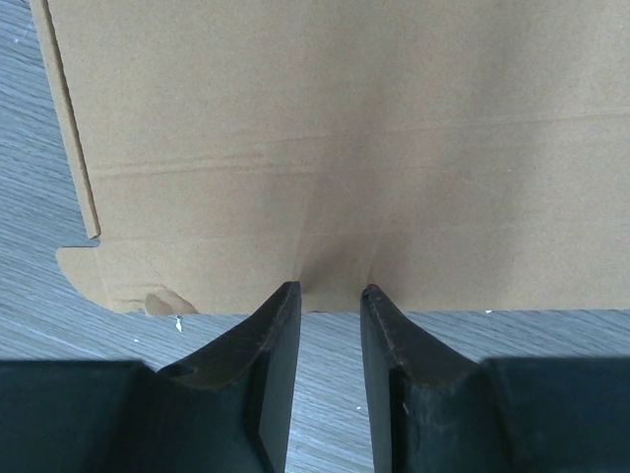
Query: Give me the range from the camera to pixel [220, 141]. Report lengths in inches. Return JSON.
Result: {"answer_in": 6.1}
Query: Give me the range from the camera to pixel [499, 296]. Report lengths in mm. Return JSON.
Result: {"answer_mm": 156}
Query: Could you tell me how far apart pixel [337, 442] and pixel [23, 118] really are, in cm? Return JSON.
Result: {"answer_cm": 21.1}
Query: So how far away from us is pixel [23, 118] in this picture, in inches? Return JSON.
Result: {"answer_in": 7.7}
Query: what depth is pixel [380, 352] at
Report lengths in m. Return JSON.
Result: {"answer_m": 0.091}
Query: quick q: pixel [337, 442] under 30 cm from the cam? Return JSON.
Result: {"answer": true}
